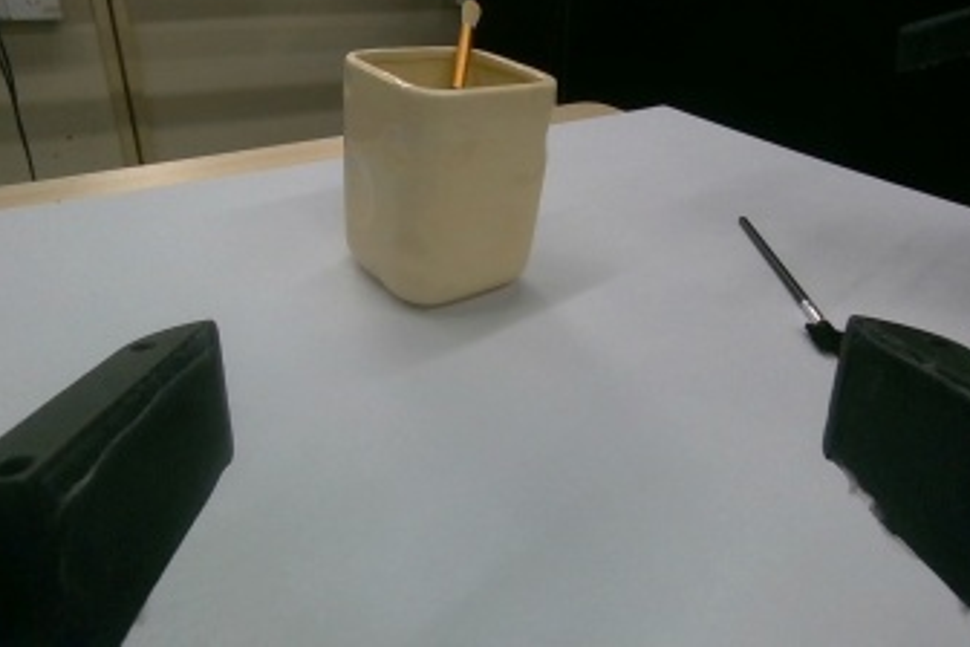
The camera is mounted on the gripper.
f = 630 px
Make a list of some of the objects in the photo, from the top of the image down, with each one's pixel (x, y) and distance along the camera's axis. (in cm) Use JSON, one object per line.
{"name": "orange stick", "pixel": [472, 12], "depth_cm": 33.0}
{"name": "beige ceramic cup", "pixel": [443, 186], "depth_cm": 27.4}

